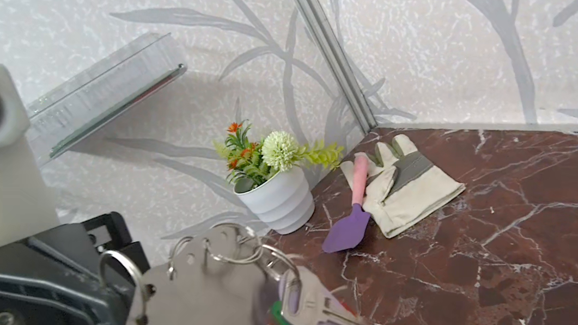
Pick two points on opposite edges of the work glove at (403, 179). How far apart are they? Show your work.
Physical size ≈ 13.2 cm
Opposite edges: (365, 210), (428, 160)
Size in pixels = √((428 - 365)² + (210 - 160)²) = 80 px
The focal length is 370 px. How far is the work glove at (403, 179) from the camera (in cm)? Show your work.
Distance = focal length × physical size / size in pixels = 370 × 13.2 / 80 = 61.0 cm
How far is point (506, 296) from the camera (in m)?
0.375
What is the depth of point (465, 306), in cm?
39.1
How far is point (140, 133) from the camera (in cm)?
67.6
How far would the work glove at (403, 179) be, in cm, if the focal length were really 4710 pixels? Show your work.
Distance = focal length × physical size / size in pixels = 4710 × 13.2 / 80 = 777.1 cm
